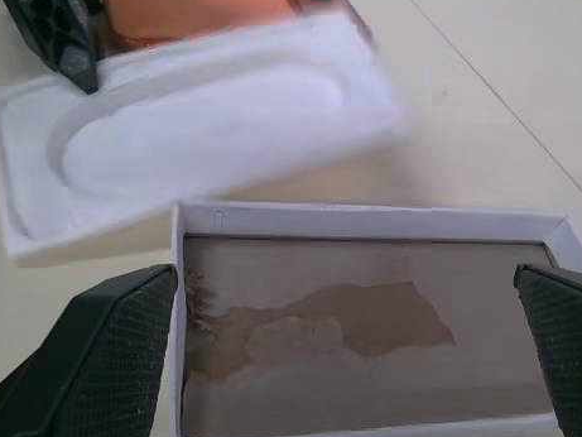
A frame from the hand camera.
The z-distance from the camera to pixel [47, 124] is 22.5 cm.
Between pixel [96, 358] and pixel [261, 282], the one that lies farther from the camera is pixel [261, 282].
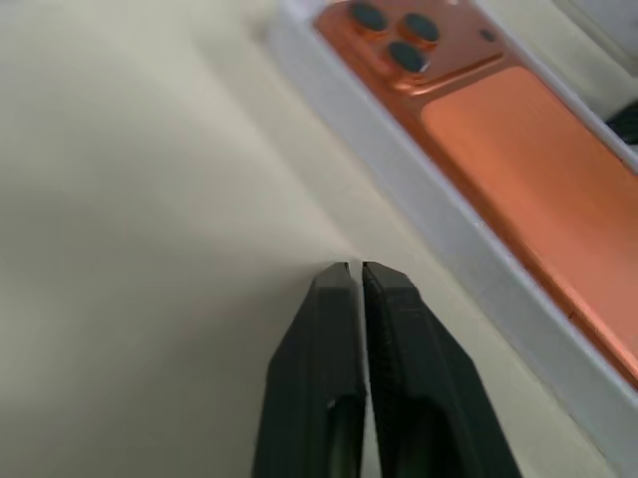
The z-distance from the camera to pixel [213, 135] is 10.8 cm.
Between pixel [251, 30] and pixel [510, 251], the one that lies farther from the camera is pixel [251, 30].
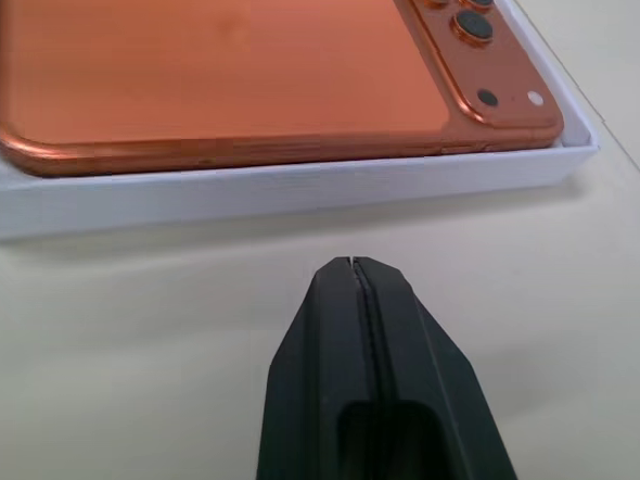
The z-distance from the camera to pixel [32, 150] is 9.5 cm.
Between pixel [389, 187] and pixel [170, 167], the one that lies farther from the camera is pixel [389, 187].
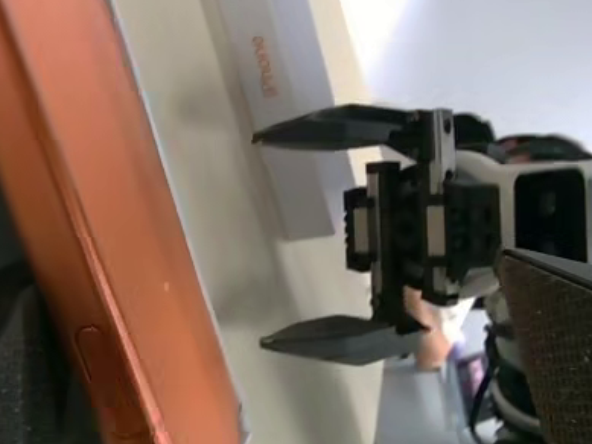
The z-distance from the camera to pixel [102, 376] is 7.7 cm.
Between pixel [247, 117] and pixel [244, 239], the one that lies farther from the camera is pixel [247, 117].
